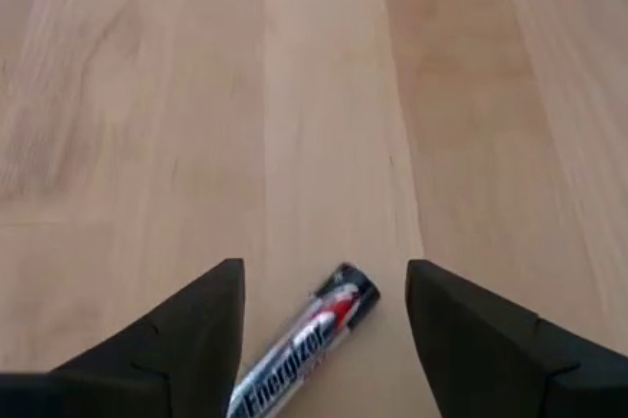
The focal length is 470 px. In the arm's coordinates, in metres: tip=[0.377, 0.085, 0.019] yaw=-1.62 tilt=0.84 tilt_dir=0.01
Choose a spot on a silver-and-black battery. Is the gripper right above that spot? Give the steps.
Silver-and-black battery: pixel (303, 349)
Going straight down, the gripper lands at: (333, 298)
Error right in the image: about -0.008 m
Error up in the image: about -0.013 m
Image right, in the arm's axes = (cos(yaw), sin(yaw)) = (cos(-1.62), sin(-1.62)) = (-0.049, -0.999)
Image up, in the arm's axes = (-sin(yaw), cos(yaw)) = (0.999, -0.049)
Move = error right * image right + error up * image up = -0.008 * (-0.049, -0.999) + (-0.013) * (0.999, -0.049) = (-0.013, 0.009) m
Goal = tip + move = (0.377, 0.085) + (-0.013, 0.009) = (0.364, 0.094) m
Length of the move = sqrt((-0.013)^2 + 0.009^2) = 0.016 m
Lined up (within 0.02 m)? 0.016 < 0.02, so yes
